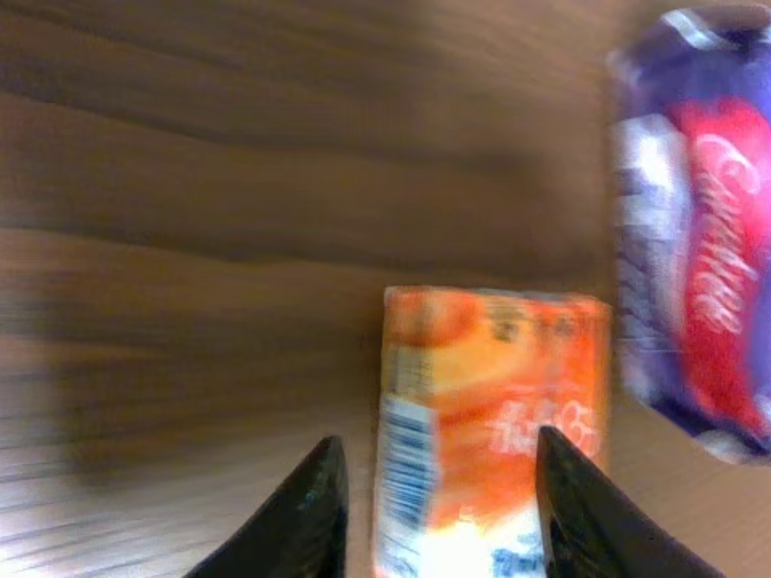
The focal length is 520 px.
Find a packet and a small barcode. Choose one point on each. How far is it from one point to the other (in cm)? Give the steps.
Packet: at (492, 352), depth ≈ 10.9 cm
Small barcode: at (410, 472), depth ≈ 10.9 cm
Difference across the image ≈ 3.0 cm
Depth difference = 10.9 − 10.9 = 0.0 cm
Total distance = √(difference across the image² + depth difference²) = √(3.0² + 0.0²) = 3.0 cm
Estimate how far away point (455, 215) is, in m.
0.149
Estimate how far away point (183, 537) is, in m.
0.111
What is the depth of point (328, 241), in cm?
12.9
